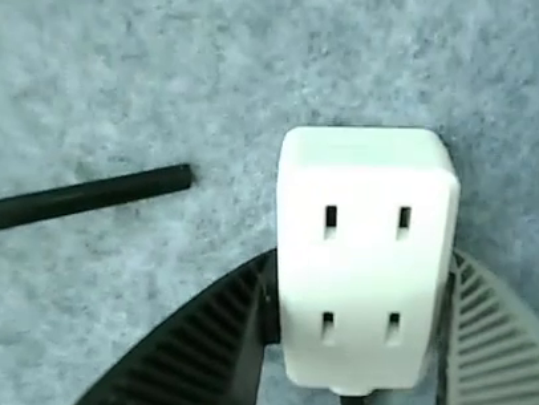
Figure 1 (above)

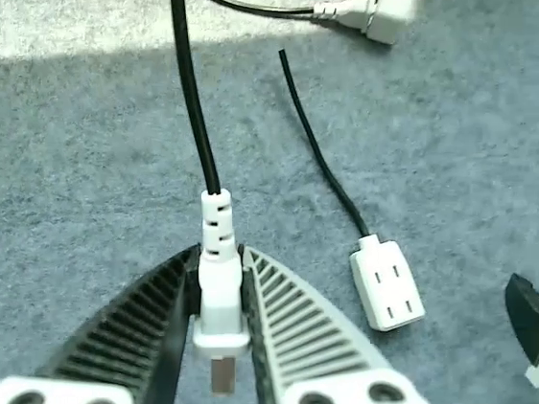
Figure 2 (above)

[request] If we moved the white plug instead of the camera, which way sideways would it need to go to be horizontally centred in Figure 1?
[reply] Left.
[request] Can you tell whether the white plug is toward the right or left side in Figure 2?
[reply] Right.
